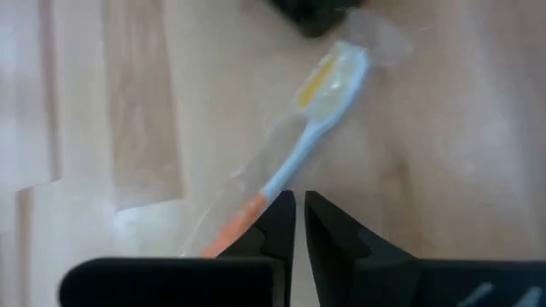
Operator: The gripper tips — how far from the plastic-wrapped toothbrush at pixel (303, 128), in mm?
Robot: 30
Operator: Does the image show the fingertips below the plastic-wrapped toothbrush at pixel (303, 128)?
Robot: yes
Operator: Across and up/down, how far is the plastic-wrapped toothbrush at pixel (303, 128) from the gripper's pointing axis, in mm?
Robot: right 2, then up 25
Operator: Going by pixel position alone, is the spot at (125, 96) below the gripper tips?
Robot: no
